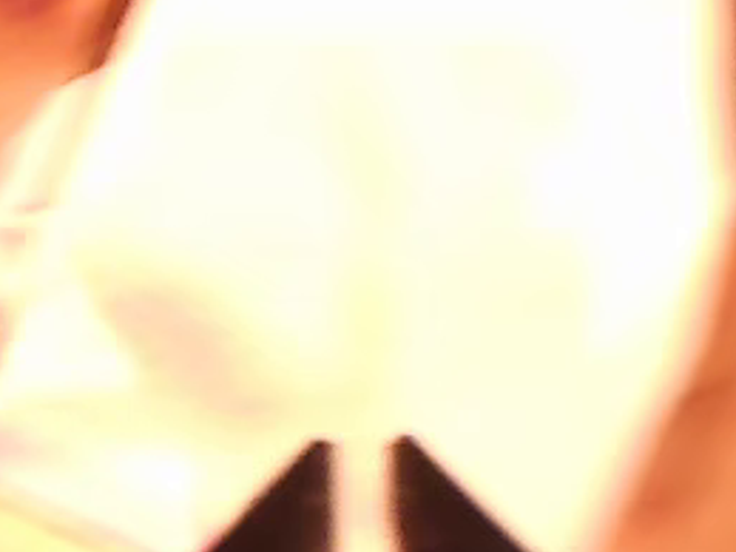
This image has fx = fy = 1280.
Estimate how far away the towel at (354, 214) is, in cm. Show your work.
Actual size ≈ 15.5 cm
Opposite edges: (120, 30), (652, 448)
Size in the image = √((652 − 120)² + (448 − 30)²) = 677 px
Distance from the camera = focal length × actual size ÷ size in the image = 1280 × 15.5 ÷ 677 = 29.3 cm
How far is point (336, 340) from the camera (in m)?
0.28
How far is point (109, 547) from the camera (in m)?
0.24
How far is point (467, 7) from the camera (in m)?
0.33
